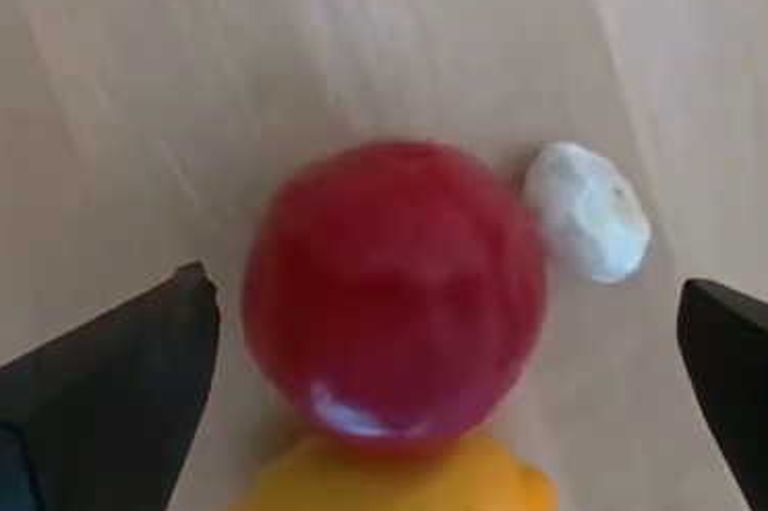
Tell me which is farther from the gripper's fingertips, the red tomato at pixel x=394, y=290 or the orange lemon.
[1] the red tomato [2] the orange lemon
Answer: [2] the orange lemon
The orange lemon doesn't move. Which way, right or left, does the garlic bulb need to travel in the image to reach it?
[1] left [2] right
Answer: [1] left
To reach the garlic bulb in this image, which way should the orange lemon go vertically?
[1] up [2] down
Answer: [1] up
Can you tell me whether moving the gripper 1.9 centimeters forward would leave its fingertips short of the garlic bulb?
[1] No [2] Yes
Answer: [2] Yes
